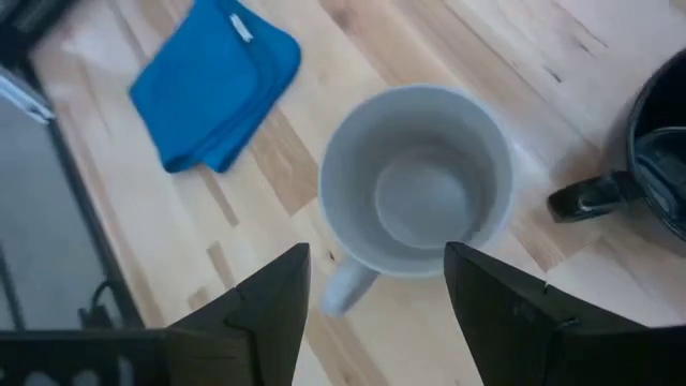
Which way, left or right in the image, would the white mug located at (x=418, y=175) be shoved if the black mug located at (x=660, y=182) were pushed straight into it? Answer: left
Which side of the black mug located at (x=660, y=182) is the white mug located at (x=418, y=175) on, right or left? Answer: left
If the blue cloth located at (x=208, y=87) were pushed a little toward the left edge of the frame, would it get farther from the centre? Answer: yes
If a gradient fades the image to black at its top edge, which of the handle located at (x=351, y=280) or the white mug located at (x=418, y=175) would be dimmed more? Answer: the white mug
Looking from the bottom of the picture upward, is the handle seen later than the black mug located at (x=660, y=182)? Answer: no
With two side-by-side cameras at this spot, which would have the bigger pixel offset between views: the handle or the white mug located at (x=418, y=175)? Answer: the handle
